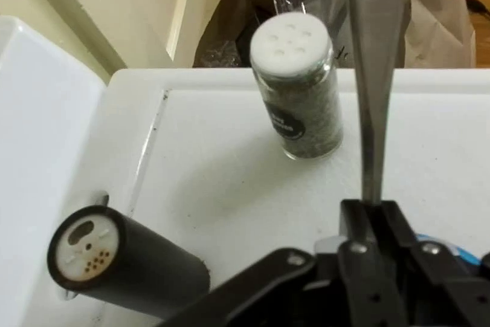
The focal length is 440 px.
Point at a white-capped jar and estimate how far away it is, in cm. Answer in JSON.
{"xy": [313, 118], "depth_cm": 24.4}
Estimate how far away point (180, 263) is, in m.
0.234
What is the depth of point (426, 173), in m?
0.272
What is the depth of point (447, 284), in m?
0.103
